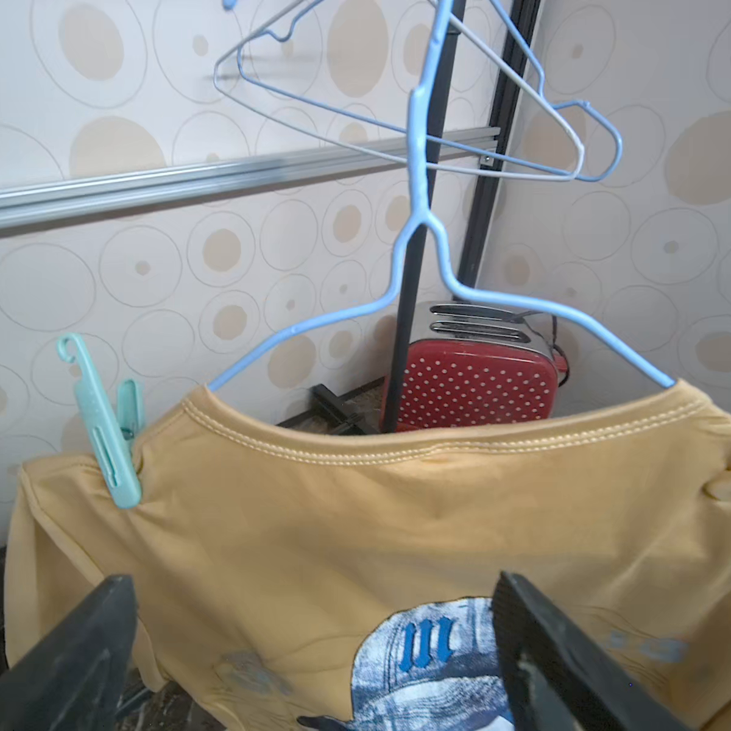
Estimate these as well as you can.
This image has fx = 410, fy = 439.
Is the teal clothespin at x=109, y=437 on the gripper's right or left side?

Relative to the gripper, the teal clothespin at x=109, y=437 is on the left.

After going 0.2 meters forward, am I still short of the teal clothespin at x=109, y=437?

no

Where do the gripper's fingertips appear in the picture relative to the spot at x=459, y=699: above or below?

The gripper's fingertips appear above the spot at x=459, y=699 in the picture.

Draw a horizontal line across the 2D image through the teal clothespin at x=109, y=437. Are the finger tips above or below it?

In the 2D image, the finger tips are below the teal clothespin at x=109, y=437.

